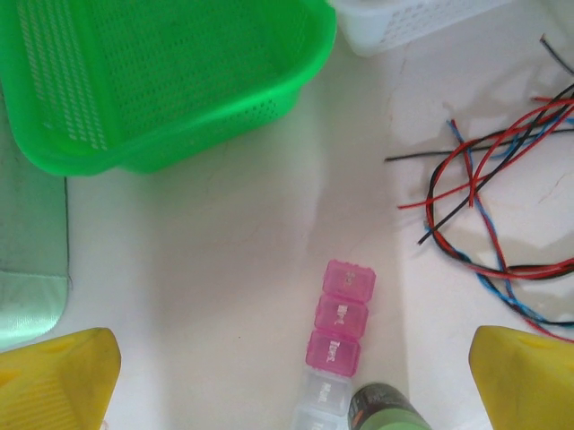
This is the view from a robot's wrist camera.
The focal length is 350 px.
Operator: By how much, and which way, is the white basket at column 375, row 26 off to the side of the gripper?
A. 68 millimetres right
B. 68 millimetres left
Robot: A. 68 millimetres right
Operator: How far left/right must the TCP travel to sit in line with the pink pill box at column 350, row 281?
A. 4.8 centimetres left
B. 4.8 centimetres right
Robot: B. 4.8 centimetres right
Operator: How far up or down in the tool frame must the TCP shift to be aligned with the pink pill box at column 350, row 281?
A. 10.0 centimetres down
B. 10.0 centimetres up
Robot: A. 10.0 centimetres down
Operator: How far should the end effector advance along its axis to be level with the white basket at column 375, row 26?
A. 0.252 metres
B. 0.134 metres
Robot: A. 0.252 metres
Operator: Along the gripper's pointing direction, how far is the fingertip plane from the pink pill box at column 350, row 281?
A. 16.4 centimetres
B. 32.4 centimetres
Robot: A. 16.4 centimetres
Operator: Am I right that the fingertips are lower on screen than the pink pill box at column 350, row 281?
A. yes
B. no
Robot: A. yes
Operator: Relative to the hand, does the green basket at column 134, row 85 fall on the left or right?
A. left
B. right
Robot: A. left
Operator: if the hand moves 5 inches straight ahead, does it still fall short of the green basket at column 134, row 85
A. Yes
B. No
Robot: A. Yes
